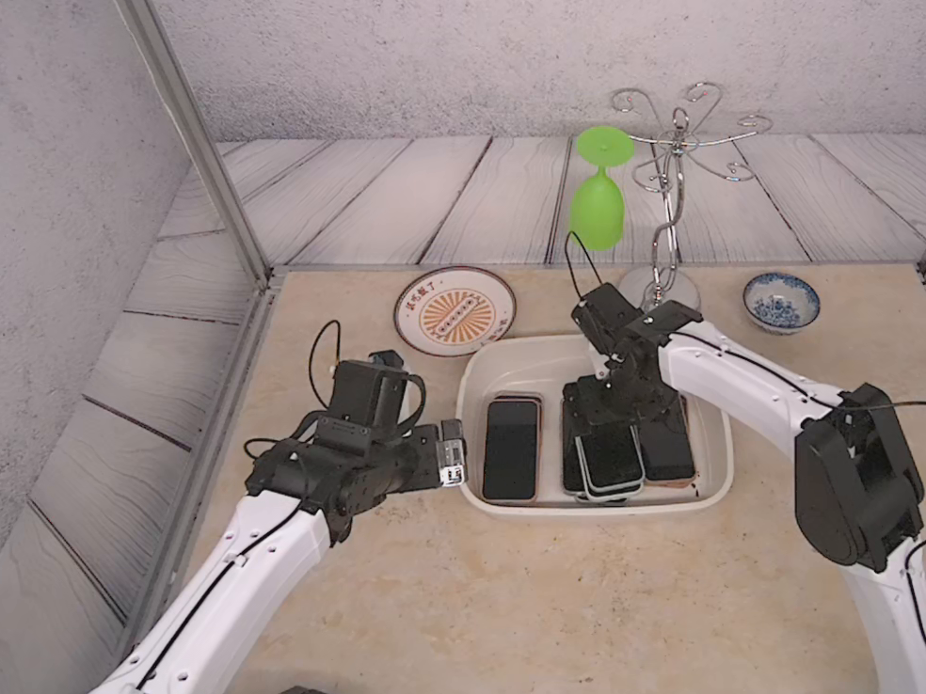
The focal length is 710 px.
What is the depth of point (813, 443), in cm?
55.5
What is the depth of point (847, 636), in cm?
84.4
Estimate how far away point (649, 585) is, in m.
0.88
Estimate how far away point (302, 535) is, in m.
0.52
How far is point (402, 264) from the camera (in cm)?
127.3
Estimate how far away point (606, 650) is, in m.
0.83
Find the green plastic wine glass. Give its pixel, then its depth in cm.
(596, 222), 99.7 cm
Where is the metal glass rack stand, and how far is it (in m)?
(656, 280), 1.160 m
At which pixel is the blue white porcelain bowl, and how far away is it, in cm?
(779, 303), 116.8 cm
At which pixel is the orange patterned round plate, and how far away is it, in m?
(451, 311), 1.176 m
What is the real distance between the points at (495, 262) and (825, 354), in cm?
57.9
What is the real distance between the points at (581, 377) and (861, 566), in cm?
39.5
